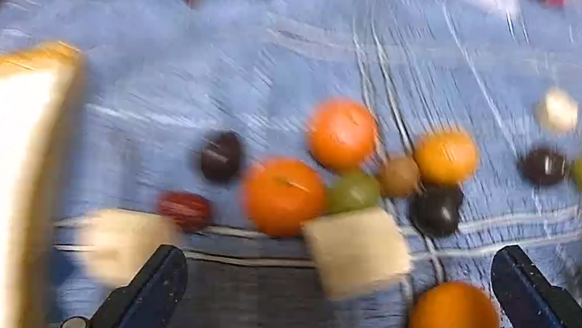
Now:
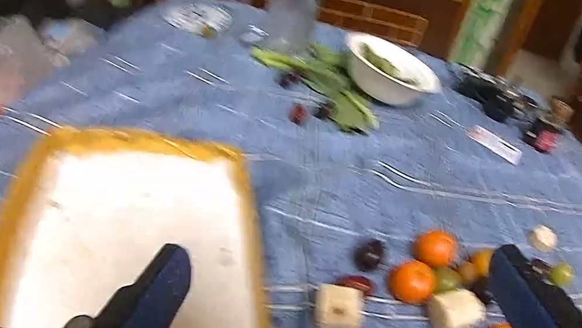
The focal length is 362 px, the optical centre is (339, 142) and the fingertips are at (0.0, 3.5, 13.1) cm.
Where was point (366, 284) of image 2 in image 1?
[195, 205]
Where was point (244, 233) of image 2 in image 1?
[40, 149]
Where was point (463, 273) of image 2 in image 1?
[393, 177]
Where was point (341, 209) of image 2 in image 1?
[198, 94]
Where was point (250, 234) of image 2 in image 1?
[45, 149]
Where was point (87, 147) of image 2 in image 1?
out of view
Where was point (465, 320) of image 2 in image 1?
[375, 272]
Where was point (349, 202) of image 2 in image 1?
[219, 82]
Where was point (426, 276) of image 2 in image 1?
[298, 188]
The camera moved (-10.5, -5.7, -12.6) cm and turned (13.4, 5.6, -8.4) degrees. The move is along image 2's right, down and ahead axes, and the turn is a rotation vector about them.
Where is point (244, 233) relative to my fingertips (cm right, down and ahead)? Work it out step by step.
Same point in image 1: (40, 149)
Lens distortion: too large to triangulate
Depth ≈ 27.3 cm
Right of the camera ≈ -7.5 cm
Down from the camera ≈ 7.2 cm
Offset = (right, down, depth) − fingertips = (-7.5, 7.2, 27.3) − (0.0, 3.5, 13.1) = (-7.5, 3.7, 14.2) cm
Between the fingers? no
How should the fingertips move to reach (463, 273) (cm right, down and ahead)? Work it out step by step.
Same point in image 1: (393, 177)
Lens distortion: too large to triangulate
Depth ≈ 28.7 cm
Right of the camera ≈ 10.8 cm
Down from the camera ≈ 11.4 cm
Offset = (right, down, depth) − fingertips = (10.8, 11.4, 28.7) − (0.0, 3.5, 13.1) = (10.8, 7.9, 15.6) cm
Between the fingers? no
